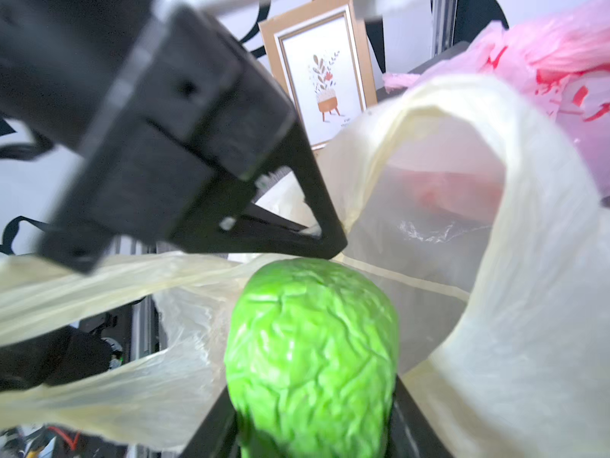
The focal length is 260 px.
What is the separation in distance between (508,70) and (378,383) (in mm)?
262

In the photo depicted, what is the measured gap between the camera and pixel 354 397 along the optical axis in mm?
62

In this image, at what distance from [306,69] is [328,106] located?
2.21 inches

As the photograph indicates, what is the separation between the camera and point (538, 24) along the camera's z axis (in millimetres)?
201

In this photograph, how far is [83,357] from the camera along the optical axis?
278 mm

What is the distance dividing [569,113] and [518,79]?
45mm

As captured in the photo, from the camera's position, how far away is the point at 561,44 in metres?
0.18

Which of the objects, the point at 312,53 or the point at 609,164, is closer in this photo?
the point at 609,164

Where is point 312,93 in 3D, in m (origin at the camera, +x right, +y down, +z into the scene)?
(0.012, -0.190, 0.387)

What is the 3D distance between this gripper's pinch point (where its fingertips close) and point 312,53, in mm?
391

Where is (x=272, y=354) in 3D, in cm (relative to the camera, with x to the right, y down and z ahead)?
(-0.8, 2.9, 6.3)

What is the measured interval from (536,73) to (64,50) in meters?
0.29

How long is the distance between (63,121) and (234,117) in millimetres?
40

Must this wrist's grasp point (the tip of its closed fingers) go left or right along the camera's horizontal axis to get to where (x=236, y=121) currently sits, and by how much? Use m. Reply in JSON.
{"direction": "left", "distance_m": 0.022}

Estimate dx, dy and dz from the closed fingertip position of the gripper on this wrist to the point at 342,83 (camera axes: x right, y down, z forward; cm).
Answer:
(5.0, -25.0, 28.0)

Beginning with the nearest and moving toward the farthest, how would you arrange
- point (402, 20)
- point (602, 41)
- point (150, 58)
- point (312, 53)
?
point (150, 58), point (602, 41), point (312, 53), point (402, 20)

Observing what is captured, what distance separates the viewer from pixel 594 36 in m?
0.17

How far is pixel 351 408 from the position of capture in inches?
2.37

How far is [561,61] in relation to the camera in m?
0.18

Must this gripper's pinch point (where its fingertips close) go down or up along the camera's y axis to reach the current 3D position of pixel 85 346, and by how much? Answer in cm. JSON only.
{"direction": "down", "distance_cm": 6.5}

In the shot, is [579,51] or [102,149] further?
[579,51]

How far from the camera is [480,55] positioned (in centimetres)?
21.6

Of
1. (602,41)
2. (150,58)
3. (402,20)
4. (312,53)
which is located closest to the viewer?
(150,58)

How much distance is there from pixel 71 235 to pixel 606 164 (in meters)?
0.31

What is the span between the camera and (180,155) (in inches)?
2.48

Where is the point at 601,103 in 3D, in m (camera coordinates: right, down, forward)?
(0.221, -0.087, 0.179)

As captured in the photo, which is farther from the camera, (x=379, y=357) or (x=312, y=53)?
(x=312, y=53)
